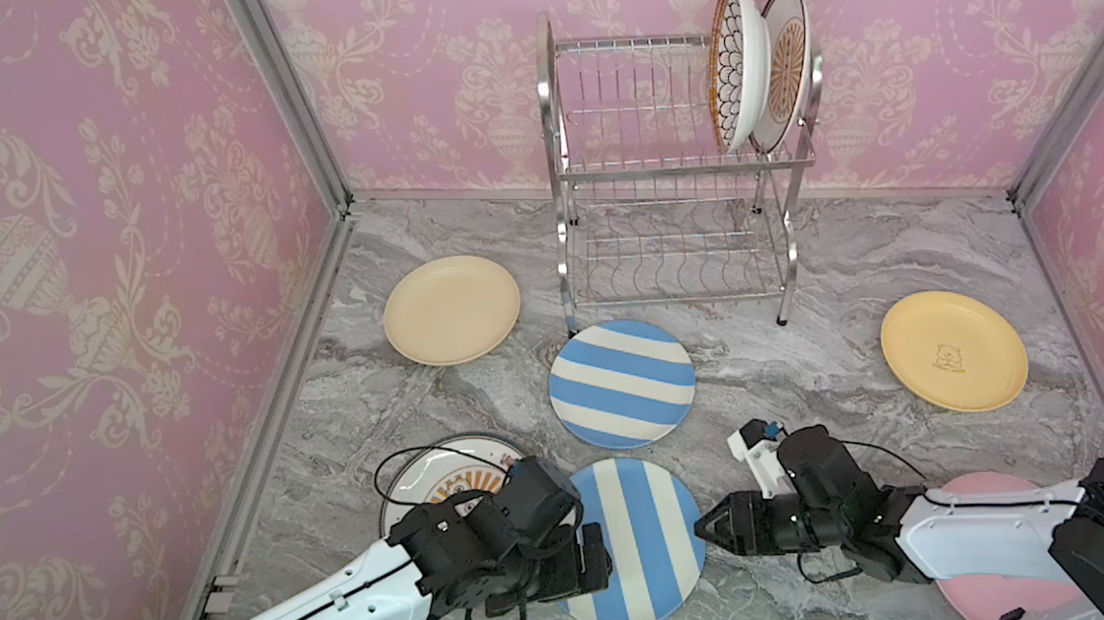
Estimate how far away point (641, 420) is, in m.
0.960
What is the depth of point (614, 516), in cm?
88.5
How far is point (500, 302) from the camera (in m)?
1.079
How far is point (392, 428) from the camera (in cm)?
96.4
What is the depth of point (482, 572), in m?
0.580
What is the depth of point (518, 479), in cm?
64.2
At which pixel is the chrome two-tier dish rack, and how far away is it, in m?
(650, 206), 1.219 m
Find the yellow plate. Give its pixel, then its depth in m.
(950, 350), 1.032 m
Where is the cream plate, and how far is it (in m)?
(440, 313), 1.071 m
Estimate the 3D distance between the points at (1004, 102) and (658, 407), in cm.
72.6
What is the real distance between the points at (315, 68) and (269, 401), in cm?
50.1
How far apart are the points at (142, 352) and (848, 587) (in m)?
0.848
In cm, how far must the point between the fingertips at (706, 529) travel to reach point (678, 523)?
3.5
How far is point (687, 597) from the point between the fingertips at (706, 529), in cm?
7.9
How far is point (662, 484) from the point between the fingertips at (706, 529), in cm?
8.3
